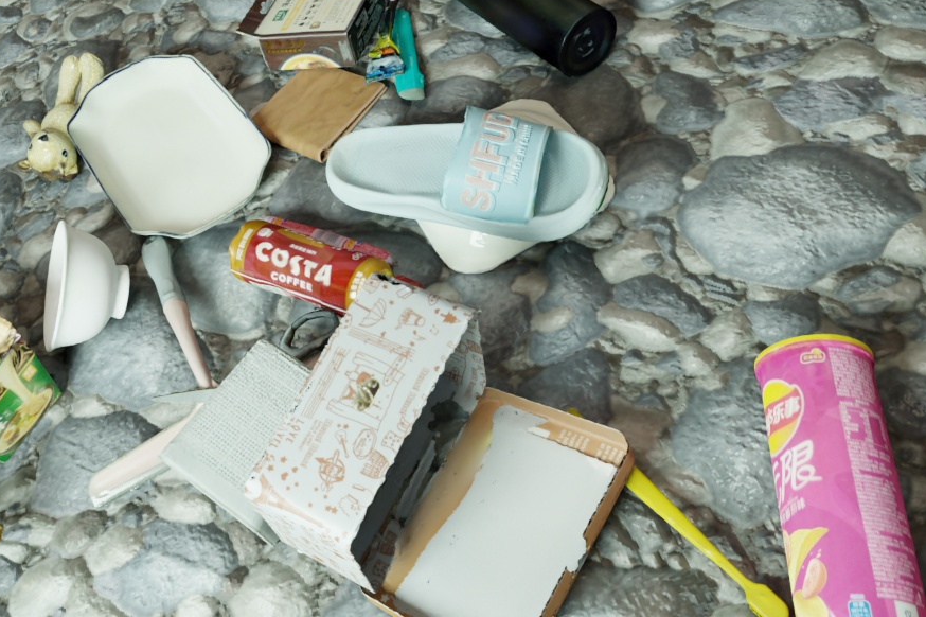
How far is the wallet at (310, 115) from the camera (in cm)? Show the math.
Edges: (350, 71), (283, 147)
Real size parallel to the image plane ~ 10.3 cm
Size in pixels = sqrt((350 - 283)**2 + (147 - 71)**2) = 101 px
Focal length ~ 970 px
Distance from the camera = focal length * real size / size in pixels = 970 * 10.3 / 101 = 98.9 cm
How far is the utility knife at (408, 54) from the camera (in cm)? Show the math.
Edges: (404, 9), (410, 100)
Real size parallel to the image plane ~ 9.4 cm
Size in pixels = sqrt((410 - 404)**2 + (100 - 9)**2) = 91 px
Distance from the camera = focal length * real size / size in pixels = 970 * 9.4 / 91 = 100.2 cm
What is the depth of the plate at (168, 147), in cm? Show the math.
Edges: (111, 73), (227, 219)
Real size parallel to the image plane ~ 18.9 cm
Size in pixels = sqrt((227 - 111)**2 + (219 - 73)**2) = 186 px
Distance from the camera = focal length * real size / size in pixels = 970 * 18.9 / 186 = 98.6 cm
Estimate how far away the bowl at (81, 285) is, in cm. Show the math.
Edges: (65, 221), (50, 351)
Real size parallel to the image plane ~ 11.9 cm
Size in pixels = sqrt((65 - 50)**2 + (351 - 221)**2) = 131 px
Distance from the camera = focal length * real size / size in pixels = 970 * 11.9 / 131 = 88.1 cm
